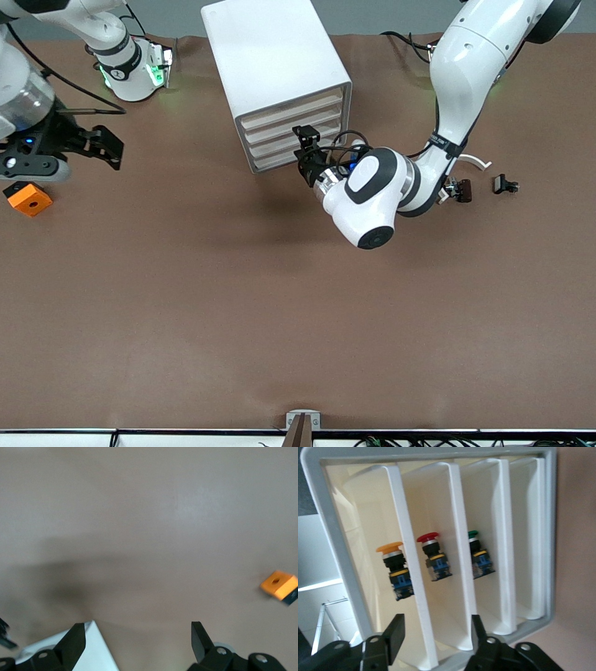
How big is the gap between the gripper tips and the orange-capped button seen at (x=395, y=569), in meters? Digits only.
0.116
